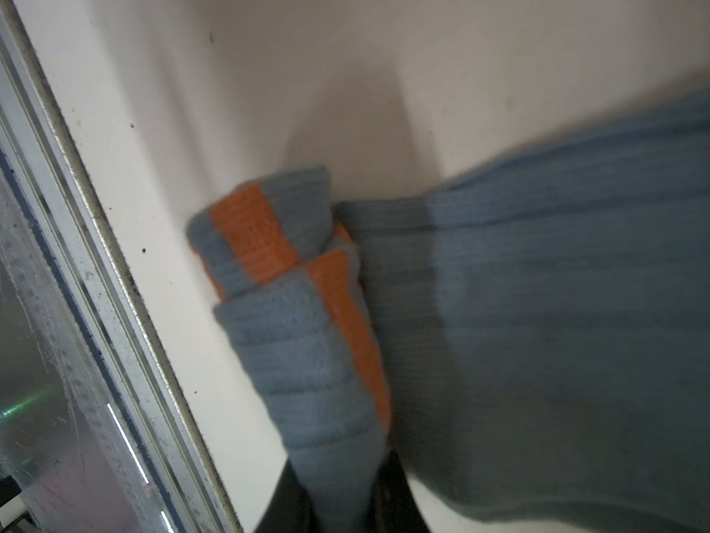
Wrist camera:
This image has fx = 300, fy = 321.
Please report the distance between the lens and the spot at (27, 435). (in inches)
12.3
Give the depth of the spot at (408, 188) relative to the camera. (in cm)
8.0
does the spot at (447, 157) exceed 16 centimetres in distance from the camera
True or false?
False
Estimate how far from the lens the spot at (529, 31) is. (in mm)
61
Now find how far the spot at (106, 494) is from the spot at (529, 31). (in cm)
40.1
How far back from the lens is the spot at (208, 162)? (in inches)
4.1
